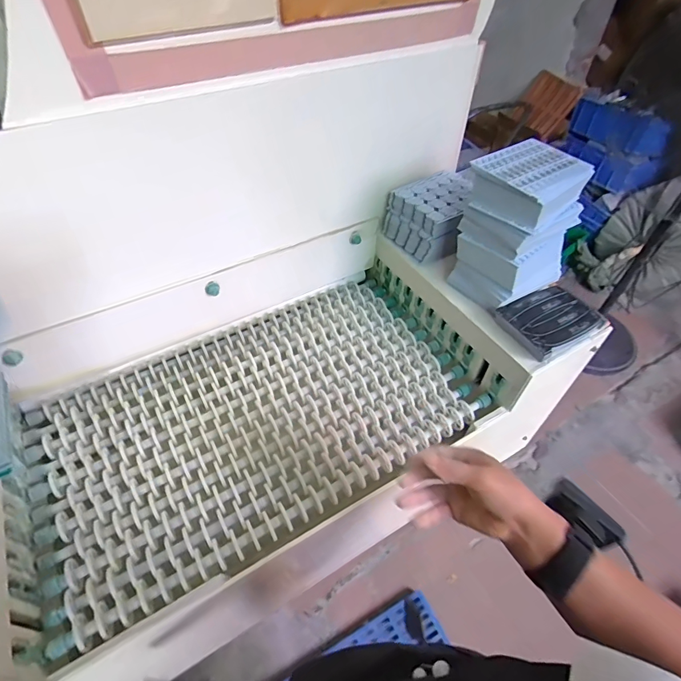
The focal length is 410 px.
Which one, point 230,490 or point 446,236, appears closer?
point 230,490

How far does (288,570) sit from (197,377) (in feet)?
1.154

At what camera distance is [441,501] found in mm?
445

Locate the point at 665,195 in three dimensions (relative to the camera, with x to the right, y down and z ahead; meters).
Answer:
(1.082, -0.483, 1.380)

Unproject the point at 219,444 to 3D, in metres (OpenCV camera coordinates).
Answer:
(-0.186, 0.160, 0.642)

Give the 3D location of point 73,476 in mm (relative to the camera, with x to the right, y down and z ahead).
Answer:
(-389, 198, 605)

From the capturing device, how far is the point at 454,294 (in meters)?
0.719

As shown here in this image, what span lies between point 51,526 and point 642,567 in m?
1.602

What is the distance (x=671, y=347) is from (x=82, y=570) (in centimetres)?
192.9

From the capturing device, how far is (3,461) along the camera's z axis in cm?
48.8

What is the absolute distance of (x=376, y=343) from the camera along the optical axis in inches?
30.70

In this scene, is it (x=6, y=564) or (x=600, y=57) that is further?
(x=600, y=57)

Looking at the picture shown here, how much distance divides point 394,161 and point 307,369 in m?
0.405

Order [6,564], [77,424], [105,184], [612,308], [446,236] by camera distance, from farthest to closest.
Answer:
[612,308], [446,236], [77,424], [105,184], [6,564]

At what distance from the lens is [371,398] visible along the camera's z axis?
700 mm

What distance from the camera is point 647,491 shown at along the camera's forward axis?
130.6cm

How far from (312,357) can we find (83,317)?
14.95 inches

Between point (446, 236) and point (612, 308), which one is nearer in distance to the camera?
point (446, 236)

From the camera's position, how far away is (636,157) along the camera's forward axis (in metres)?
1.577

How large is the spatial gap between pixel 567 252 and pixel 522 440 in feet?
4.630

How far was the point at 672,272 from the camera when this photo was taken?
1.539 m

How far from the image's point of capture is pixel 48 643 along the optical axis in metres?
0.476

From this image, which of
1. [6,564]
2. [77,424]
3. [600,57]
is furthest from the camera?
[600,57]
